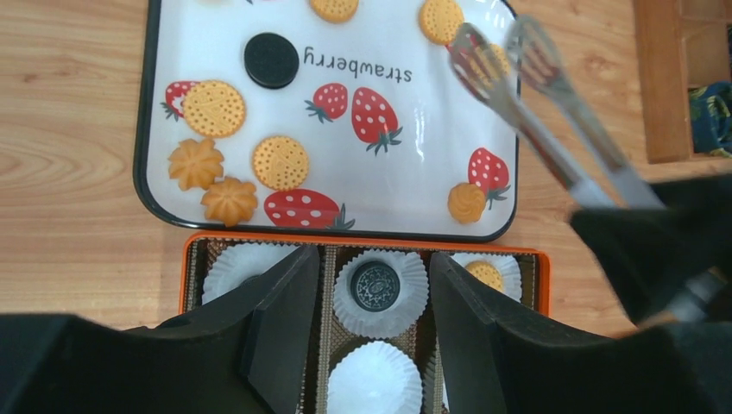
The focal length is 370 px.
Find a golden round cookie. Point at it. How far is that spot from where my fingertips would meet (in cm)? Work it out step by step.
Where the fingertips would meet: pixel (370, 257), depth ≈ 14.9 cm
Golden round cookie: pixel (214, 105), depth ≈ 30.6 cm
Ahead = object depth - fingertip depth = 30.6 - 14.9 = 15.7 cm
Right of the fingertips ≈ -13.0 cm
Down from the fingertips ≈ -10.5 cm
Distance = √(ahead² + right² + down²) = √(15.7² + (-13.0)² + (-10.5)²) = 22.9 cm
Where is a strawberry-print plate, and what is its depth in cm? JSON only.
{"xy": [410, 148], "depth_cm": 37.1}
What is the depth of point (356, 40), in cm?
35.6
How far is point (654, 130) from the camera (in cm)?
47.1
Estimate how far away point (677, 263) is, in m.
0.176
